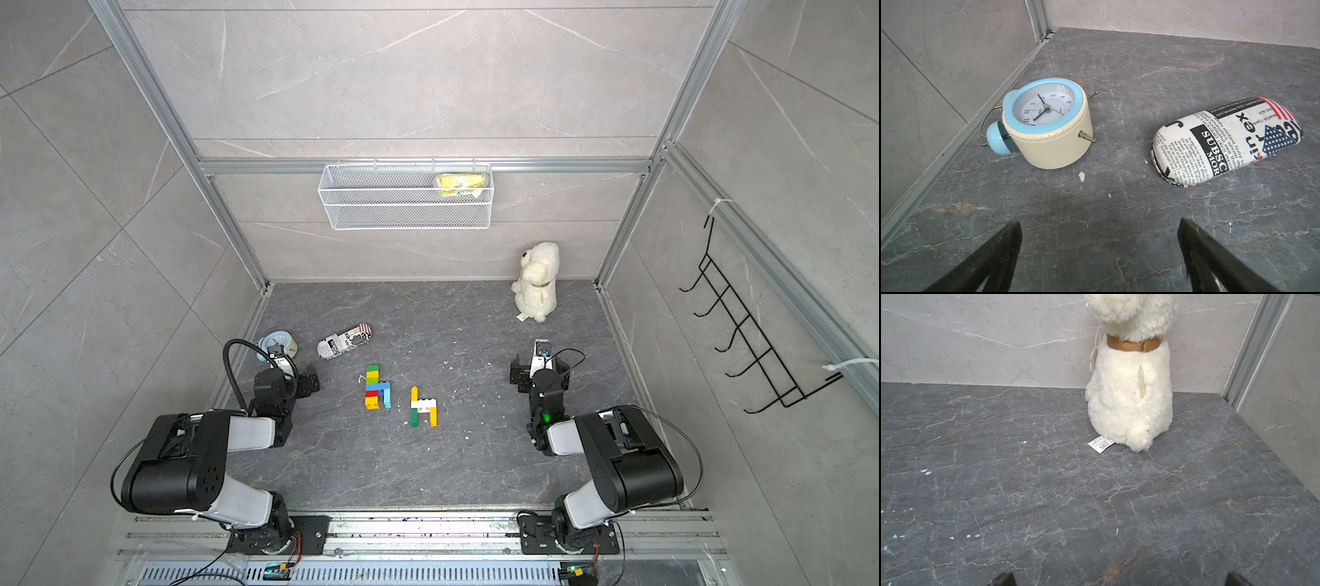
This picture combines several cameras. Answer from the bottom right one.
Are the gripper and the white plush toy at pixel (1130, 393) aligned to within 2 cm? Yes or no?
No.
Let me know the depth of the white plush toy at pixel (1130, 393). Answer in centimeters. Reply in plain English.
About 26.0 cm from the camera.
